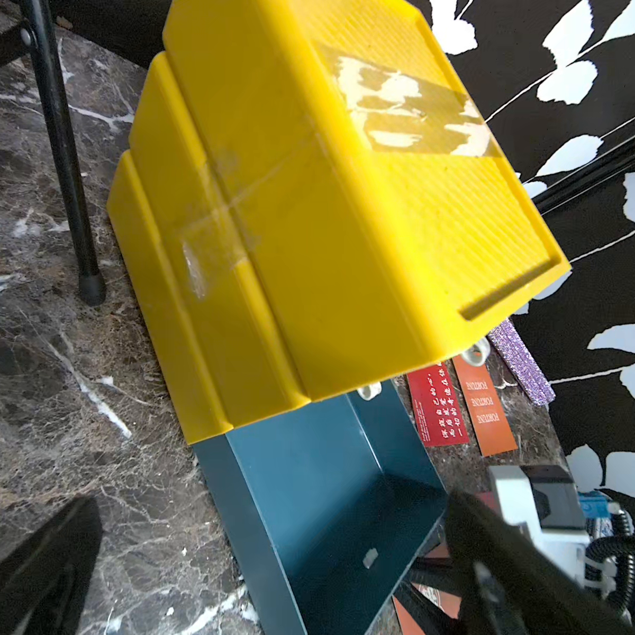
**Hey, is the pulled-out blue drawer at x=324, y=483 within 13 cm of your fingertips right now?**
Nope.

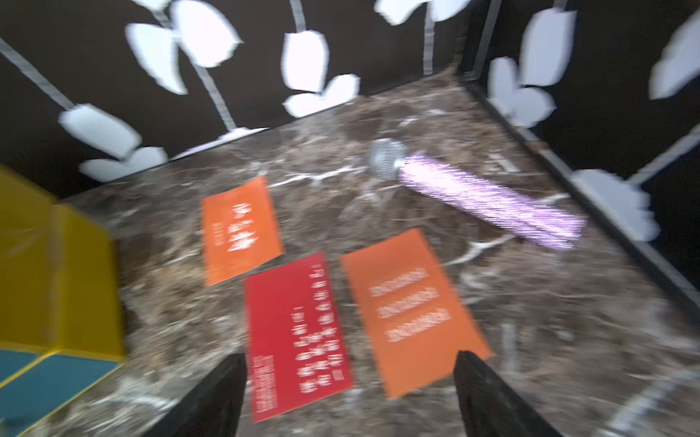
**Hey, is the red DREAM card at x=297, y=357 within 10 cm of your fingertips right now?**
Nope.

